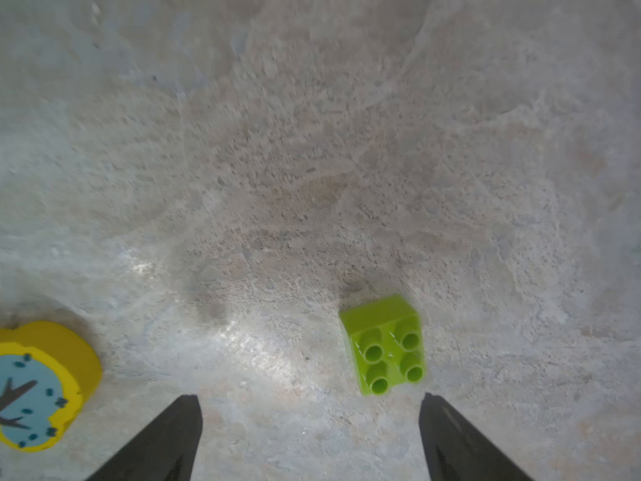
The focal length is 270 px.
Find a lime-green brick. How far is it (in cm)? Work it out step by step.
Location: (382, 324)
Edge pixels: (352, 355), (421, 334)
Size in the image = sqrt((421 - 352)**2 + (355 - 334)**2) = 72 px
Actual size ~ 3.1 cm
Depth = focal length * actual size / size in the image = 270 * 3.1 / 72 = 11.6 cm
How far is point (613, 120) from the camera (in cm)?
11.9
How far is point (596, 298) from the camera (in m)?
0.147
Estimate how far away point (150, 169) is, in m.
0.097
